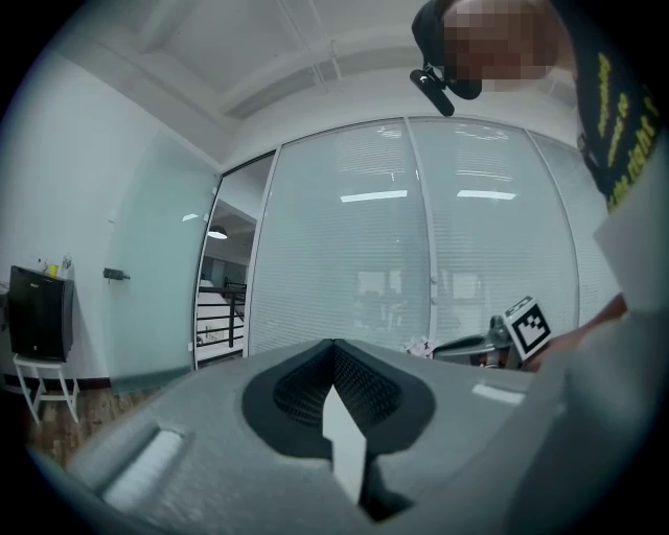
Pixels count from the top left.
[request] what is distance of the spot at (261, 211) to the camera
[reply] Relative to the camera, the spot at (261, 211) sits at a depth of 110.7 cm.
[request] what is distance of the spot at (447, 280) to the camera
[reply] Relative to the camera, the spot at (447, 280) sits at a depth of 65.7 cm.
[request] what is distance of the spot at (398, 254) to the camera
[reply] Relative to the camera, the spot at (398, 254) sits at a depth of 75.4 cm.
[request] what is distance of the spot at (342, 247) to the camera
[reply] Relative to the camera, the spot at (342, 247) sits at a depth of 85.6 cm.
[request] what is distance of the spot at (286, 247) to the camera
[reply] Relative to the camera, the spot at (286, 247) sits at a depth of 97.3 cm.
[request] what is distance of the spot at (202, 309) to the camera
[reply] Relative to the camera, the spot at (202, 309) sits at a depth of 171.9 cm.
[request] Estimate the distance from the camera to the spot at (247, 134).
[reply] The estimated depth of the spot at (247, 134) from the camera is 153.3 cm.
